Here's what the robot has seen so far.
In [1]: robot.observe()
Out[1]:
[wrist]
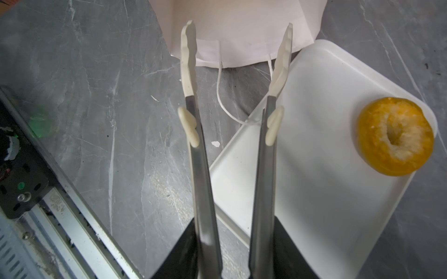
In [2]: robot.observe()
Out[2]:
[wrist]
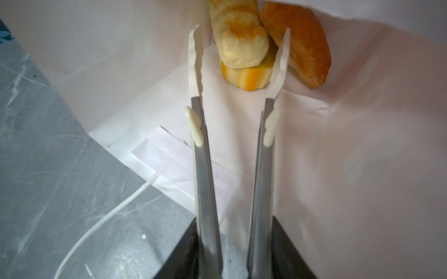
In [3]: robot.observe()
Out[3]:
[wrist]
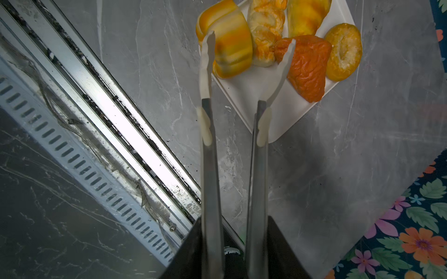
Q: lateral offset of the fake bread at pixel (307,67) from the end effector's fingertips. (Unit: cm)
right by 12.0
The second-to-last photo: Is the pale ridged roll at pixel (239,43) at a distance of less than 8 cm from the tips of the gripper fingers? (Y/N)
N.
